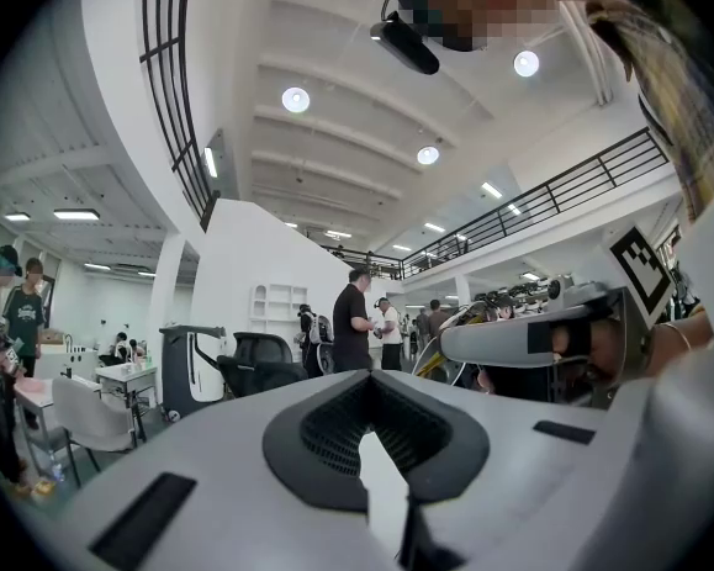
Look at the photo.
Give me the range from the camera to the surface at (285, 131). Reply in plain English.
Answer:
The z-distance from the camera to the surface at (285, 131) is 4.09 meters.
Length of the straight line joining the surface at (424, 262) and the surface at (347, 179)? Reply in plain English.
Answer:
The real-world distance between the surface at (424, 262) and the surface at (347, 179) is approximately 3.82 meters.
Range to the surface at (397, 144)? Reply in plain English.
Answer:
Seen from the camera, the surface at (397, 144) lies at a depth of 4.55 meters.
Measure how far the surface at (397, 144) and the surface at (285, 131) are from each other. Reply in plain English.
Answer:
Going straight from the surface at (397, 144) to the surface at (285, 131) covers 3.19 meters.
quick q: the surface at (369, 258) under 10 meters from the cam? Yes or no?
Answer:
yes
